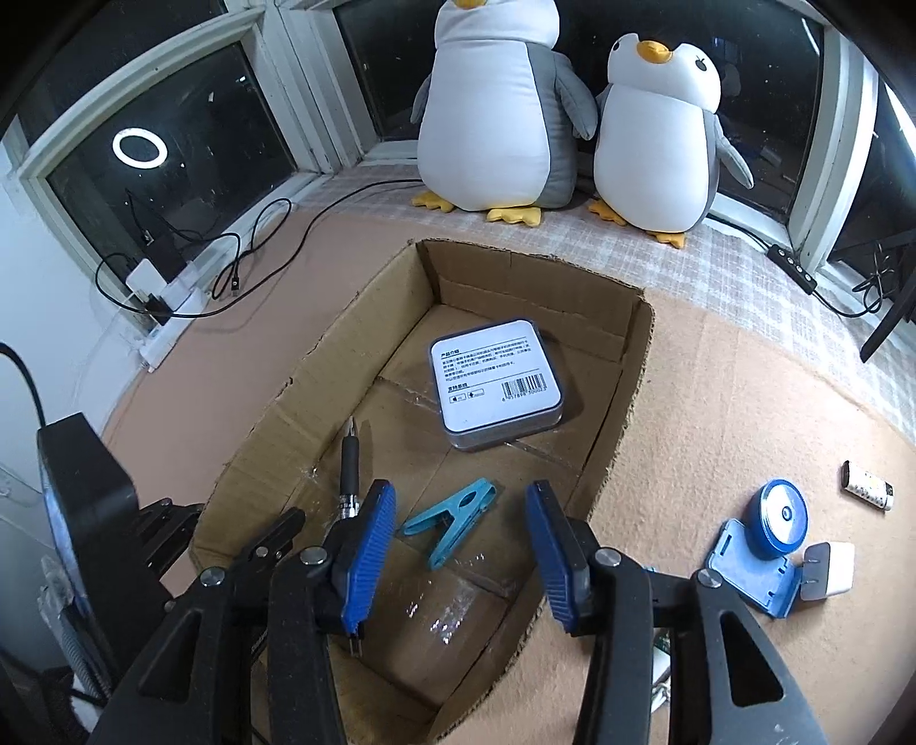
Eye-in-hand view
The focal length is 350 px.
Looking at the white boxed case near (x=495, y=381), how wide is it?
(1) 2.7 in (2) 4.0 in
1
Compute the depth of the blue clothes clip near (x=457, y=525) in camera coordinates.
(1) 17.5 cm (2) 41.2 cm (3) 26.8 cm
1
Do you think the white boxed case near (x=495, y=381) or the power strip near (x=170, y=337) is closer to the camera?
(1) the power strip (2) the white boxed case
2
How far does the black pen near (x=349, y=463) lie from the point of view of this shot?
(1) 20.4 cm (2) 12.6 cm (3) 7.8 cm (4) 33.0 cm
1
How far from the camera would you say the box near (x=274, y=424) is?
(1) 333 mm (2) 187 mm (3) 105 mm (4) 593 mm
2
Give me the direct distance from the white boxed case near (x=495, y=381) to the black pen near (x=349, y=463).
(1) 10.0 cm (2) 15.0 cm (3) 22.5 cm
1
